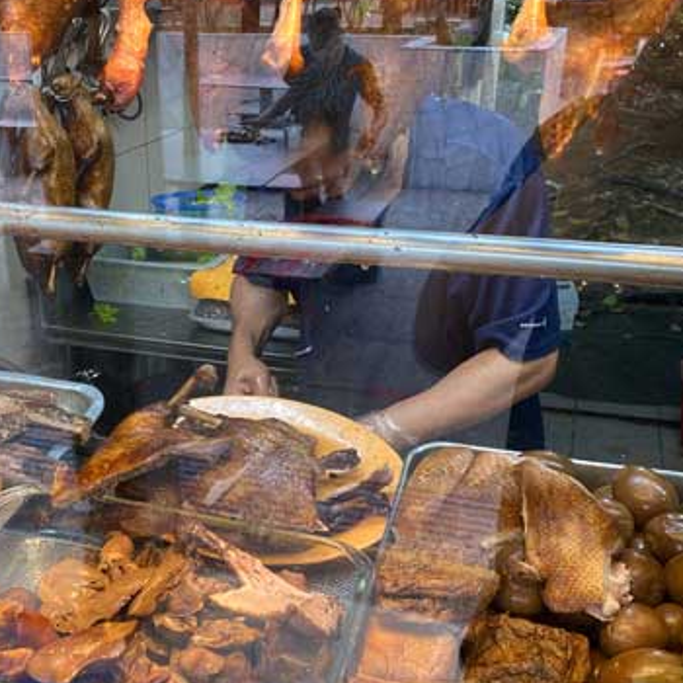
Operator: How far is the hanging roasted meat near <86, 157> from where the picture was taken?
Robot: 1.56 meters
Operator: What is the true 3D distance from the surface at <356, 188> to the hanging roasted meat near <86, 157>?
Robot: 0.38 meters
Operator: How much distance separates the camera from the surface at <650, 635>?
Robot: 1.02 meters
